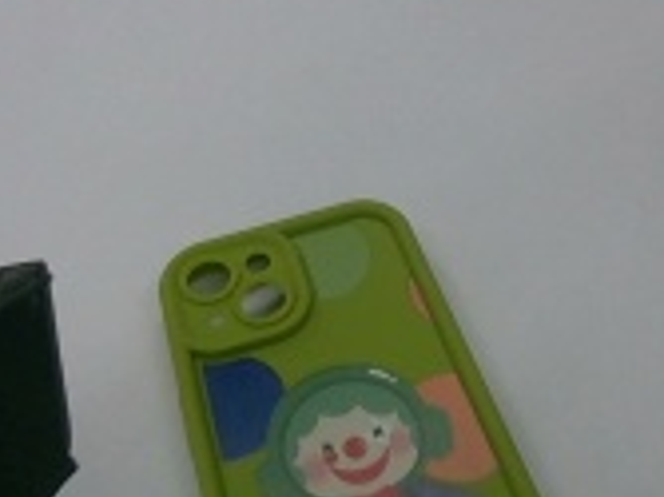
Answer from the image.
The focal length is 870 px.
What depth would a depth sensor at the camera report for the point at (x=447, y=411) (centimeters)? About 21.8 cm
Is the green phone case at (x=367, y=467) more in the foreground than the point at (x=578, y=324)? Yes
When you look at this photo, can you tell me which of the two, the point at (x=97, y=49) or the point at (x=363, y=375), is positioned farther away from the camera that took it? The point at (x=97, y=49)
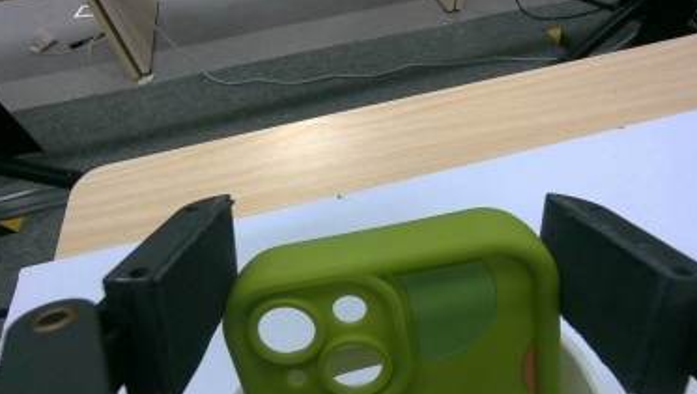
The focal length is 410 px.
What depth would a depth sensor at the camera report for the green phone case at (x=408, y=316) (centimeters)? About 9.7 cm
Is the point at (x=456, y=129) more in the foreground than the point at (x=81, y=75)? Yes
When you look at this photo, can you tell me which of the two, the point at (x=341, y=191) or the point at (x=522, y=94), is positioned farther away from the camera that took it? The point at (x=522, y=94)
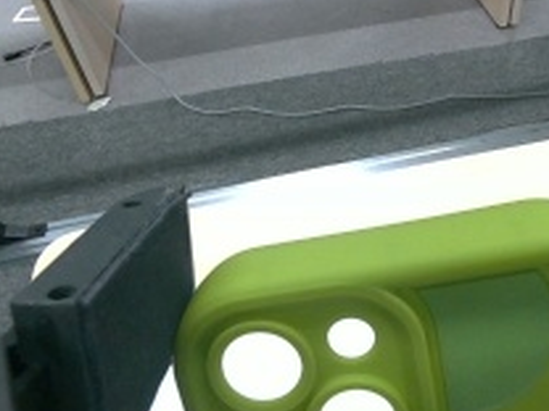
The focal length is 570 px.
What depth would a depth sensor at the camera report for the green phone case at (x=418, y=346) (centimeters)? About 8.6 cm
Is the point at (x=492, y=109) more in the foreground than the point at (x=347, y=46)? Yes
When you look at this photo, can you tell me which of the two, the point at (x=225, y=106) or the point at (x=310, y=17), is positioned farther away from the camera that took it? The point at (x=310, y=17)
